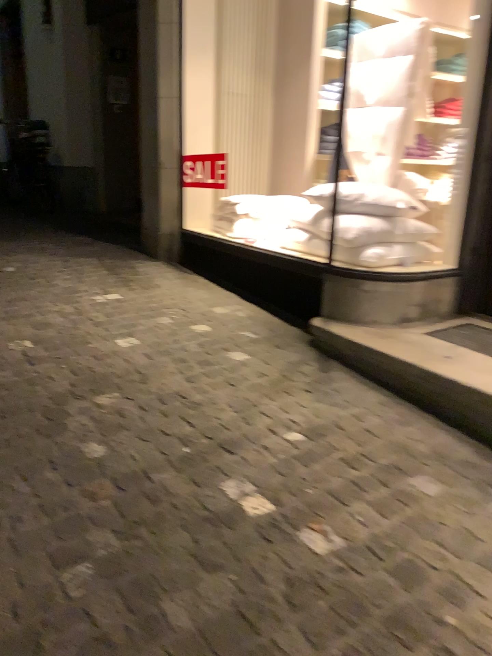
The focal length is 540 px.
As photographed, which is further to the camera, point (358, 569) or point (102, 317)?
point (102, 317)

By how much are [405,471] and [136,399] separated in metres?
1.13

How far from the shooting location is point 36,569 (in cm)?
142

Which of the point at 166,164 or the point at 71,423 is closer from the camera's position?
the point at 71,423

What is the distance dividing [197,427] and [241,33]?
365cm

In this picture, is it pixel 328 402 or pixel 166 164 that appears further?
pixel 166 164

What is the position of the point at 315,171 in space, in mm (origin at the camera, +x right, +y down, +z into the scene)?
(605, -1285, 4645)

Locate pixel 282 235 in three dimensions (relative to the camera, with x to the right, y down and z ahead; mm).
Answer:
(253, -584, 3701)

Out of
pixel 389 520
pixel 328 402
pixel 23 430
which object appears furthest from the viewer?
pixel 328 402

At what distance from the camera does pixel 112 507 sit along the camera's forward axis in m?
1.67

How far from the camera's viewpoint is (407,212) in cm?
317

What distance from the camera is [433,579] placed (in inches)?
58.4

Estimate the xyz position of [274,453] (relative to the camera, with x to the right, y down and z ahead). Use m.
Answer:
(0.11, 0.49, 2.00)

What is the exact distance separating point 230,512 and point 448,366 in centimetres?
126

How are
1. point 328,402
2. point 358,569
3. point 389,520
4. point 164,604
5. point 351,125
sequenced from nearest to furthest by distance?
point 164,604
point 358,569
point 389,520
point 328,402
point 351,125

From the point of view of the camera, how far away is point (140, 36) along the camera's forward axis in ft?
14.4

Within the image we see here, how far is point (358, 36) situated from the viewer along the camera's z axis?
3.73 metres

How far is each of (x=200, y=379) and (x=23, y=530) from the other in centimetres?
113

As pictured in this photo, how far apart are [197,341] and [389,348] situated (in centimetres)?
103

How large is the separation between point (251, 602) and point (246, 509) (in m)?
0.34

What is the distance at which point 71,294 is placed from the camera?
3.58m

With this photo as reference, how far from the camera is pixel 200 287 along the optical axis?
3.98 meters

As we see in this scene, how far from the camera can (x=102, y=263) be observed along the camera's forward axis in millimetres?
4367
